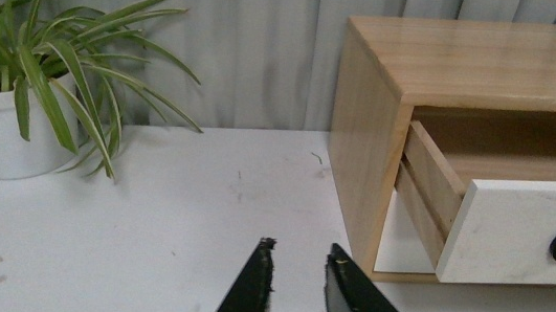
**Question:** How far laterally do the gripper fingers have to travel to be aligned with the drawer at 512,231?
**Answer:** 14.9 centimetres right

**Question:** Quick check: fingertips to the drawer at 512,231, along the approach axis, how far?
**Answer:** 11.9 centimetres

